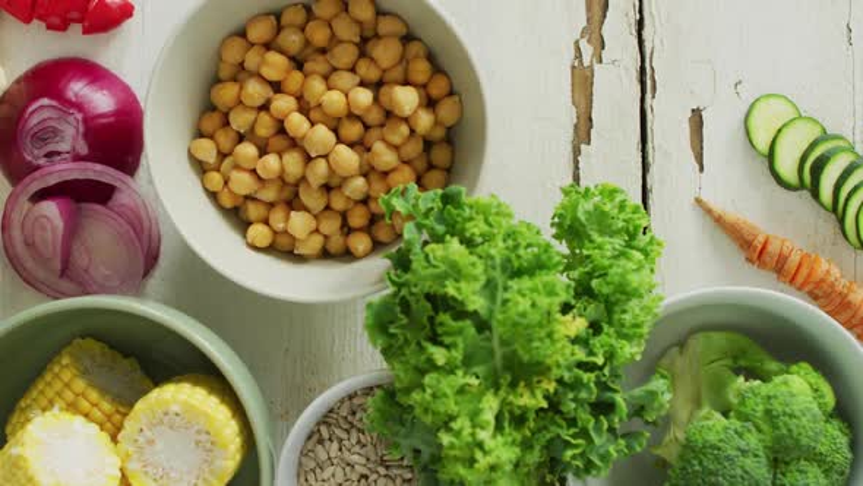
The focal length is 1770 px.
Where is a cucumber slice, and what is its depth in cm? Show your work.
Pixel: (792, 150)
Opposite edges: (778, 183), (806, 117)
Size in pixels = √((806 − 778)² + (183 − 117)²) = 72 px
Physical size ≈ 3.2 cm
Distance from the camera = focal length × physical size ÷ size in pixels = 1770 × 3.2 ÷ 72 = 78.7 cm
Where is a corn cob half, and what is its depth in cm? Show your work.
Pixel: (85, 387)
Opposite edges: (15, 407), (145, 375)
Size in pixels = √((145 − 15)² + (407 − 375)²) = 134 px
Physical size ≈ 5.7 cm
Distance from the camera = focal length × physical size ÷ size in pixels = 1770 × 5.7 ÷ 134 = 75.3 cm
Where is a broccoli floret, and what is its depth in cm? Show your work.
Pixel: (710, 378)
Opposite edges: (654, 448), (751, 340)
Size in pixels = √((751 − 654)² + (448 − 340)²) = 145 px
Physical size ≈ 6.3 cm
Distance from the camera = focal length × physical size ÷ size in pixels = 1770 × 6.3 ÷ 145 = 76.9 cm
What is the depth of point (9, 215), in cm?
79.3
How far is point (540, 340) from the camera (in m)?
0.665
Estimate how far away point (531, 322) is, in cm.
66.2
